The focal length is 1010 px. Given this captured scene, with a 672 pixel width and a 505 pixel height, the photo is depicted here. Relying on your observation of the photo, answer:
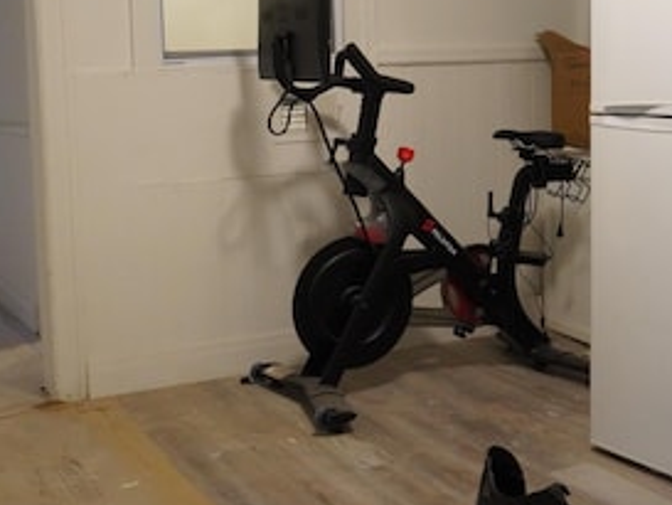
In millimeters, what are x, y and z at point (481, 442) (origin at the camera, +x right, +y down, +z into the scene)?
(453, 595, 3314)

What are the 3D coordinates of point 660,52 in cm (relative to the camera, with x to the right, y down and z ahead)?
(90, -56, 286)

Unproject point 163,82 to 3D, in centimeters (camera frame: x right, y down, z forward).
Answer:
(-65, -64, 371)

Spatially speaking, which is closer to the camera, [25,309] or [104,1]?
[104,1]

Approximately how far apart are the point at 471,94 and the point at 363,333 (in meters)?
1.30

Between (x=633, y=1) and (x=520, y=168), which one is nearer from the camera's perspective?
(x=633, y=1)

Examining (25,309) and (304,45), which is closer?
(304,45)

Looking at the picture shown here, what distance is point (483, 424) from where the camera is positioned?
346cm

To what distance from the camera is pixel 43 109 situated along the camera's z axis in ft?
11.5

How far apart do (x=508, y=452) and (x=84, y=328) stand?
5.22 feet

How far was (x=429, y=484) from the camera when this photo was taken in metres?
2.99

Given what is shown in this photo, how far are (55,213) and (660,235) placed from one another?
2022 millimetres

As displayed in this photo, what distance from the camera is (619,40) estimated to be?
2.97 meters

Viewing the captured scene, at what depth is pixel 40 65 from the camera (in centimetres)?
346

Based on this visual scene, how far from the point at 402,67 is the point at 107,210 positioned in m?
1.39

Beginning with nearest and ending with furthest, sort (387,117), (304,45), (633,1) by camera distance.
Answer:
(633,1) < (304,45) < (387,117)

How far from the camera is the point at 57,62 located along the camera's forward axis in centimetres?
349

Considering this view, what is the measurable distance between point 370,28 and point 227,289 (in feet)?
3.97

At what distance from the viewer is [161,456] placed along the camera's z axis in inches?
125

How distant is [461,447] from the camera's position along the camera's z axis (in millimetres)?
3268

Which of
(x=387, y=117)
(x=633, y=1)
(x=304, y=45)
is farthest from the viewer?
(x=387, y=117)

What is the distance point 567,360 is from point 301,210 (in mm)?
1162

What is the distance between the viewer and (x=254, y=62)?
389 cm
